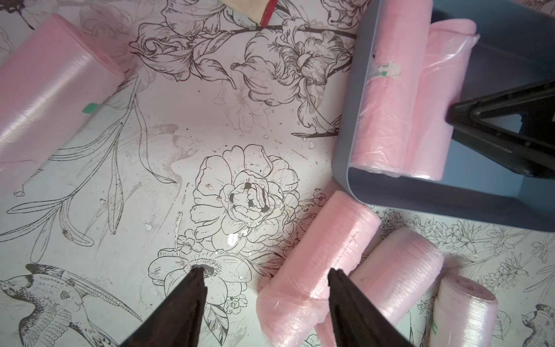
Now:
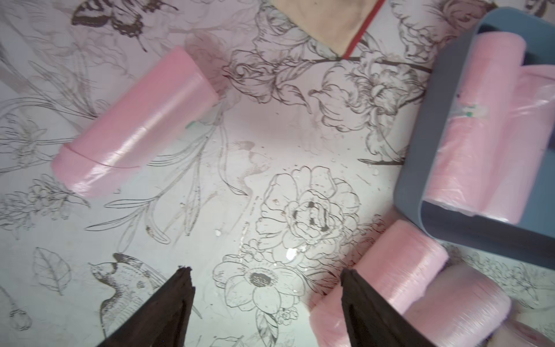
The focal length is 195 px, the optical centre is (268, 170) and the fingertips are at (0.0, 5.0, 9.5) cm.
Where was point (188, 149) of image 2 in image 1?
[101, 138]
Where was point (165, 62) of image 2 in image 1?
[38, 37]
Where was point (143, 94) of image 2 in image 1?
[14, 73]
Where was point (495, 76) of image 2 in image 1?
[404, 32]
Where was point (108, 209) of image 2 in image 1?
[12, 216]
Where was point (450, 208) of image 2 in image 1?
[375, 171]
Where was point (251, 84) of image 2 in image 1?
[165, 61]
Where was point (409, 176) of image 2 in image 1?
[342, 145]
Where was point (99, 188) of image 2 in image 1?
out of view
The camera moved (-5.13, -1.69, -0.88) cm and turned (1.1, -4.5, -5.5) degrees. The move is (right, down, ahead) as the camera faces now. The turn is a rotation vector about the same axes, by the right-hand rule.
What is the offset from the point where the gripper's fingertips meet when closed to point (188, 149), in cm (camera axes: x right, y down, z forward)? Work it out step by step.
Match in image 1: (101, 138)
Lens distortion: small
With the camera's turn undone = (101, 138) rotated by (-1.1, 4.5, 5.5) degrees = (130, 129)
Shift in x = 130 - 188 = -58 px
Pixels from centre = 130 - 268 = -138 px
Depth = (focal length × move right - pixels from centre × move ahead) / shift = (195 × (-5.13) - (-138) × (-0.88)) / (-58) = (-1000.35 - 121.44) / (-58) = -1121.79 / (-58) = 19.3 cm
Right of the camera ≈ -8.0 cm
Down from the camera ≈ -1.9 cm
From the fingertips = (right, down, depth) - fingertips = (-8.0, -1.9, 19.3) - (0.0, 5.0, 9.5) = (-8.0, -6.9, 9.8) cm
Is that point where the fingertips would close? no
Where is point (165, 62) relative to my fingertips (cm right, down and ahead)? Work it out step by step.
Match in image 1: (38, 37)
Lens distortion: small
With the camera's turn undone = (38, 37) rotated by (-1.1, 4.5, 5.5) degrees = (86, 34)
Shift in x = 86 - 165 = -79 px
Pixels from centre = 86 - 268 = -182 px
Depth = (focal length × move right - pixels from centre × move ahead) / shift = (195 × (-5.13) - (-182) × (-0.88)) / (-79) = (-1000.35 - 160.16) / (-79) = -1160.51 / (-79) = 14.7 cm
Right of the camera ≈ -7.8 cm
Down from the camera ≈ -7.6 cm
From the fingertips = (right, down, depth) - fingertips = (-7.8, -7.6, 14.7) - (0.0, 5.0, 9.5) = (-7.8, -12.6, 5.2) cm
Is that point where the fingertips would close? no
